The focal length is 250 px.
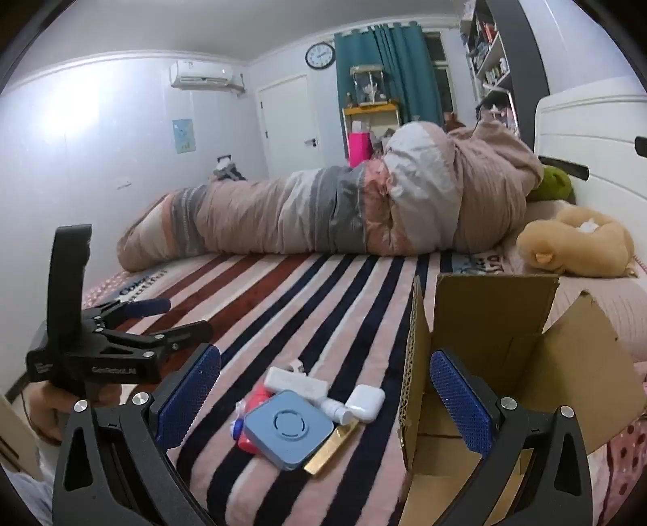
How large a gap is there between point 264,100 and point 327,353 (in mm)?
3681

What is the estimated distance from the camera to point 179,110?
191.5 centimetres

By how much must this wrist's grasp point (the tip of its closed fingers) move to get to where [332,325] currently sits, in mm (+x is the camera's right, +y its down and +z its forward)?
(16, 52, 316)

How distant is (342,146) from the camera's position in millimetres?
2819

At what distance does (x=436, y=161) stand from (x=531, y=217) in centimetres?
33.6

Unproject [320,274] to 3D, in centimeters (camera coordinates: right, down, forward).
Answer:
(-0.7, -0.4, 63.6)

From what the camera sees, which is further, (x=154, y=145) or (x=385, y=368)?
(x=154, y=145)

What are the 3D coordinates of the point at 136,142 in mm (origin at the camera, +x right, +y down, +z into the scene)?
(-1760, -1263, 1600)

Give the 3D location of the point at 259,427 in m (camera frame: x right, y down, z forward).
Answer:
(-0.067, 0.161, 0.223)

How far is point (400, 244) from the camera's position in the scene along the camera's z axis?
0.620m

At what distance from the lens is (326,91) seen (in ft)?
8.195

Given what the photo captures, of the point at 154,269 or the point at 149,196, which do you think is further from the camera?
the point at 149,196

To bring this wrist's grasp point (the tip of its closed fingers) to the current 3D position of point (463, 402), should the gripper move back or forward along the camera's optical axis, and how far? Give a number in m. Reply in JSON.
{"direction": "back", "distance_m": 0.052}

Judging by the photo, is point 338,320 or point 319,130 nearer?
point 338,320

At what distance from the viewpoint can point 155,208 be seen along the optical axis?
781 millimetres

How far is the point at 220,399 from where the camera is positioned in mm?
313

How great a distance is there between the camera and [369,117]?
2.376 metres

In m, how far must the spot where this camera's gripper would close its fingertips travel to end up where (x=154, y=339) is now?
0.118

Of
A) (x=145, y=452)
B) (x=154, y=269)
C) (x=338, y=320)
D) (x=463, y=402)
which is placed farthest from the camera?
(x=154, y=269)

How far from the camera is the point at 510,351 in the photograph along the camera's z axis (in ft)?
0.670

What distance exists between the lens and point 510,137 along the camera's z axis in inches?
17.33

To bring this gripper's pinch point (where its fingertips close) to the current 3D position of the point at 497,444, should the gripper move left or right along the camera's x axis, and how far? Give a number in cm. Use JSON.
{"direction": "right", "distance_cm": 5.0}

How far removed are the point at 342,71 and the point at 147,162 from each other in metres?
2.367

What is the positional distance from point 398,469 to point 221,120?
11.208ft

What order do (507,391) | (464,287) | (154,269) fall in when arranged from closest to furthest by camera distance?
(464,287)
(507,391)
(154,269)

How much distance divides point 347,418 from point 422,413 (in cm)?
9.5

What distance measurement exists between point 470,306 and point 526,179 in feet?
1.740
